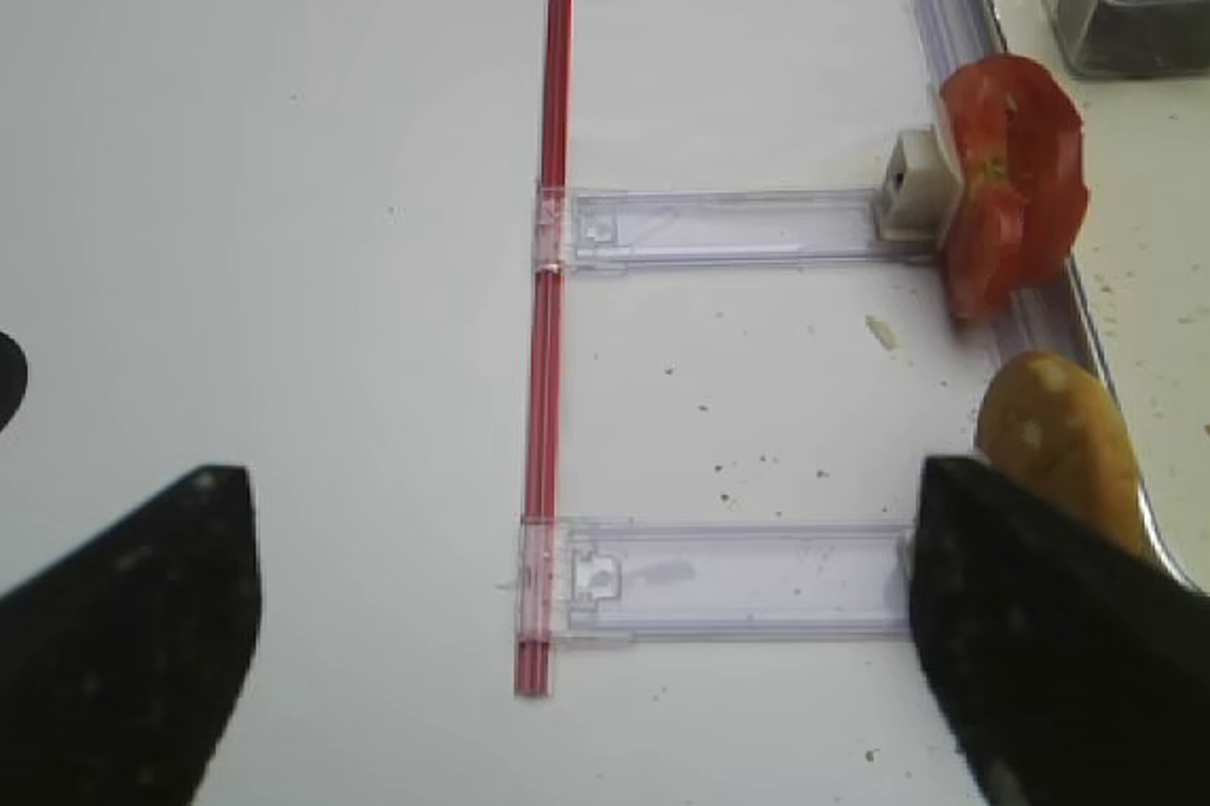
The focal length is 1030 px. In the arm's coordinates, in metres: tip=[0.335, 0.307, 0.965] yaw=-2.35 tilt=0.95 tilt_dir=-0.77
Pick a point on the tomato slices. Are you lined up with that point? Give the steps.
Tomato slices: pixel (1007, 182)
Where the gripper would land if lowered vertically: (596, 798)
Gap right in the picture: about 0.140 m
Gap up in the picture: about 0.175 m
Picture right, in the arm's axes = (cos(yaw), sin(yaw)) = (cos(-2.35), sin(-2.35)) = (-0.703, -0.711)
Picture up, in the arm's axes = (-sin(yaw), cos(yaw)) = (0.711, -0.703)
Move = gap right * picture right + gap up * picture up = 0.140 * (-0.703, -0.711) + 0.175 * (0.711, -0.703) = (0.026, -0.223) m
New position = tip + move = (0.335, 0.307) + (0.026, -0.223) = (0.361, 0.084) m
Length of the move = sqrt(0.026^2 + (-0.223)^2) = 0.225 m
Lined up (within 0.02 m)? 0.225 >= 0.02, so no
